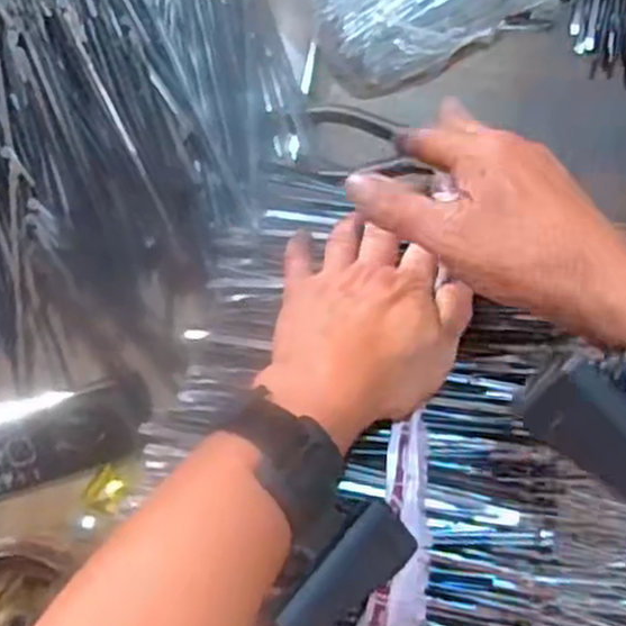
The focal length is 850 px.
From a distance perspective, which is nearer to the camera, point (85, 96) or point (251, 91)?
point (85, 96)

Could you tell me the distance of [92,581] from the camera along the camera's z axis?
0.310 metres

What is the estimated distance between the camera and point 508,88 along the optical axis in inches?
22.47

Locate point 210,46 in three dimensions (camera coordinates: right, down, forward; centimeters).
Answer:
(-6.7, -17.4, 53.4)

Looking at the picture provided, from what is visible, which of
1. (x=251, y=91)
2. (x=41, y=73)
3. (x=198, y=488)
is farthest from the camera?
(x=251, y=91)

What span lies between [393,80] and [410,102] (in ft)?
0.076

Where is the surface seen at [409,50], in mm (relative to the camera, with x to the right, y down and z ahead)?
(61, -169, 533)

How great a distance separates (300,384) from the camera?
36.3 centimetres

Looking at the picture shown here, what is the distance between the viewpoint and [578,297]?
12.85 inches

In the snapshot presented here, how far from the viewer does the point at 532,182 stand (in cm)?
34.5

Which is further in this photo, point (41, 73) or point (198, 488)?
point (41, 73)

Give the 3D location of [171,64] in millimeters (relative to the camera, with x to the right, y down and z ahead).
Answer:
(-88, -154, 506)

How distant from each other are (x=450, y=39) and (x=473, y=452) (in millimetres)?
268

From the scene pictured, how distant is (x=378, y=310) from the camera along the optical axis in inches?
16.28

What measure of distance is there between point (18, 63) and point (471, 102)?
0.296m

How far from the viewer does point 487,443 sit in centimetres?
41.7

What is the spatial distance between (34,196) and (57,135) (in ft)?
0.128

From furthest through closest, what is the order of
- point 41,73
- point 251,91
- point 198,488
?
1. point 251,91
2. point 41,73
3. point 198,488

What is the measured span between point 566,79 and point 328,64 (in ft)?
0.522

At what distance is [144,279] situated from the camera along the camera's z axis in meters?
0.515

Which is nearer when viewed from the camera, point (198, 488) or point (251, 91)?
point (198, 488)

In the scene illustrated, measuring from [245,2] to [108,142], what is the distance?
0.145 m

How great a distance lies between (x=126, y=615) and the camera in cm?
29.4
